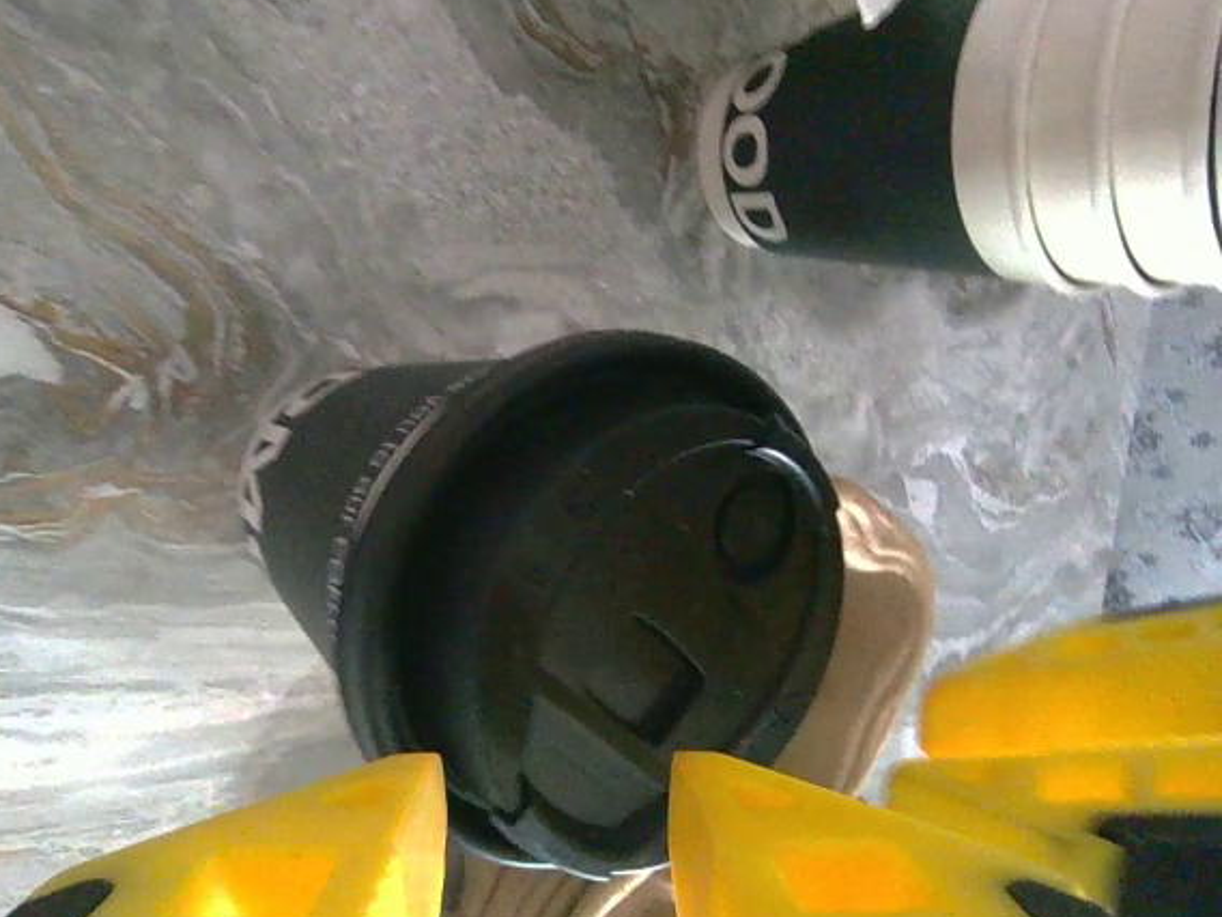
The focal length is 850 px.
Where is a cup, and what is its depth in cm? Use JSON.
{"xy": [560, 562], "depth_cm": 11.0}
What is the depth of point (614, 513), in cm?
11.3
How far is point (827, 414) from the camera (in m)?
0.338
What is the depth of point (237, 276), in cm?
19.8
